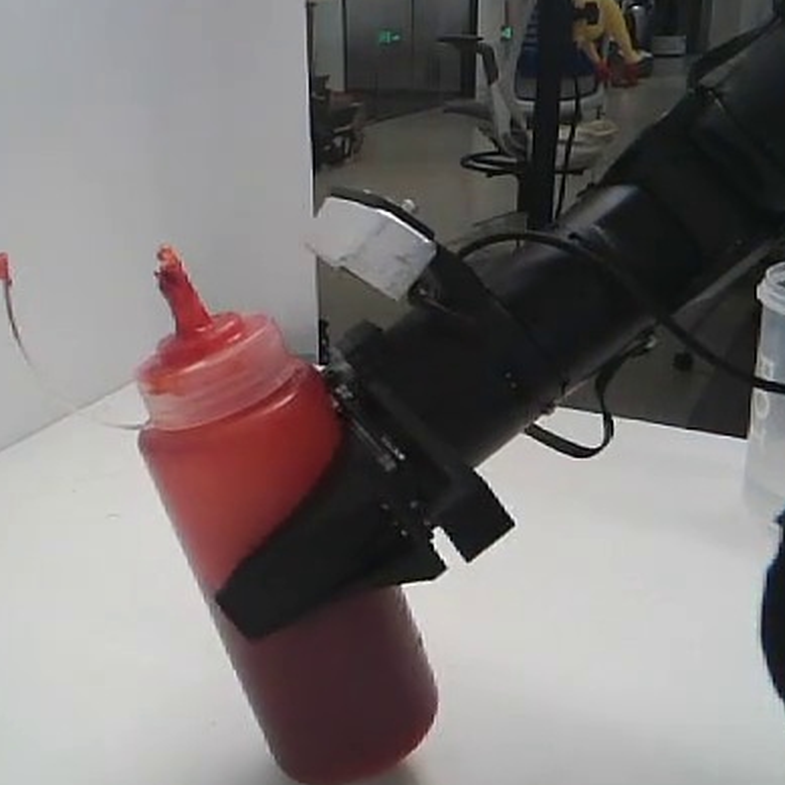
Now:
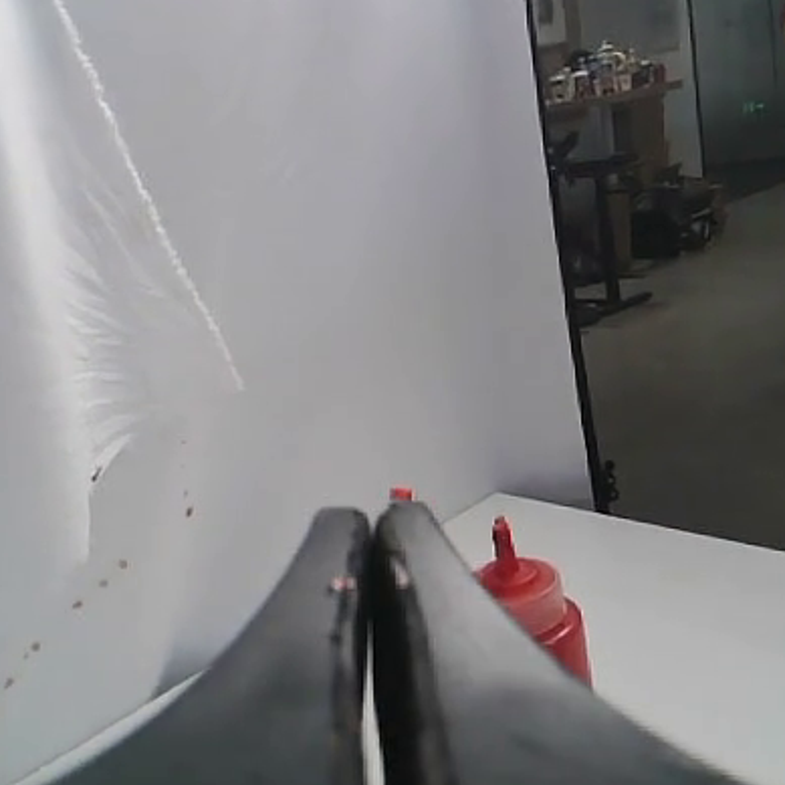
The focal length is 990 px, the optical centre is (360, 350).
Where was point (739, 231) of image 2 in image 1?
[376, 151]
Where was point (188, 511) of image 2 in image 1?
out of view
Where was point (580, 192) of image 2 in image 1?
hidden
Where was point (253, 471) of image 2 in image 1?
out of view
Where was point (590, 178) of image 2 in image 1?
hidden
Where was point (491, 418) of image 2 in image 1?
[203, 252]
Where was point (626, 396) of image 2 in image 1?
hidden
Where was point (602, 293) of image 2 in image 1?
hidden
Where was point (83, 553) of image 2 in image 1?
out of view
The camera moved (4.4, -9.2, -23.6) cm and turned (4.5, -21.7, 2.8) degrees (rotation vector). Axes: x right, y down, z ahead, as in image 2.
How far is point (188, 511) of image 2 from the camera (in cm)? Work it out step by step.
In image 1: out of view, so can't triangulate
Depth by eye ≈ 81.6 cm
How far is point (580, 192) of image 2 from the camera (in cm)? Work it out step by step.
In image 1: hidden, so can't triangulate
Depth by eye ≈ 509.9 cm
